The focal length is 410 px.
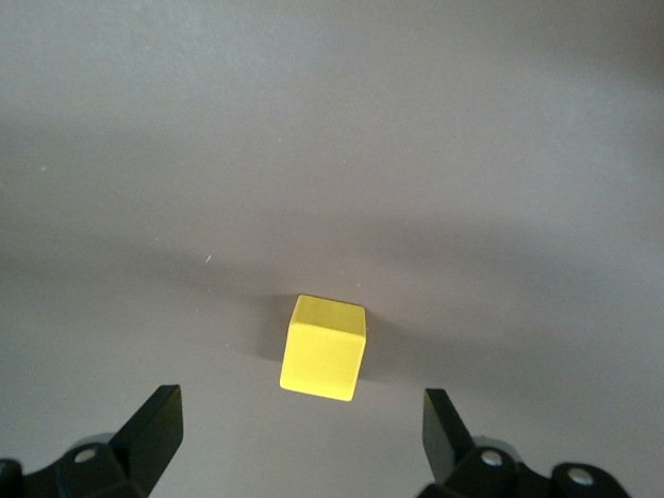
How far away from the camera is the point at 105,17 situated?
25.9cm

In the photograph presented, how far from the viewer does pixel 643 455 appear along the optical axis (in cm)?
33.0

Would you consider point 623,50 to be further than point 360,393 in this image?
No

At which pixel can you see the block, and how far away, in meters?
(322, 348), 0.263 meters

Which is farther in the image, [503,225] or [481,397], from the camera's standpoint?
[481,397]

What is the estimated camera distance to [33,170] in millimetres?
289

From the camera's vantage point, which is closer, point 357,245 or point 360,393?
point 357,245

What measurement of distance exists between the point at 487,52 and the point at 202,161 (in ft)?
0.647

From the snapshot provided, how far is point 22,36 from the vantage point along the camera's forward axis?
0.868 feet

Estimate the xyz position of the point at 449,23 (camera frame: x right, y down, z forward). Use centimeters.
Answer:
(7.2, -13.8, 25.0)

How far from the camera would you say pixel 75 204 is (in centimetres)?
29.5

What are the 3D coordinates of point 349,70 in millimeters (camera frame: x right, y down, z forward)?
(11, -113, 260)

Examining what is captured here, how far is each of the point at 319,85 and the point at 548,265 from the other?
0.658 ft

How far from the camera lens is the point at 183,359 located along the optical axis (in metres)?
0.327

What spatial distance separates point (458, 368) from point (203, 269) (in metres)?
0.207

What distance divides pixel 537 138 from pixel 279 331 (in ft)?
0.742

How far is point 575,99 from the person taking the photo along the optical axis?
0.847 feet

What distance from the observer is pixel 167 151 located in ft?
0.921
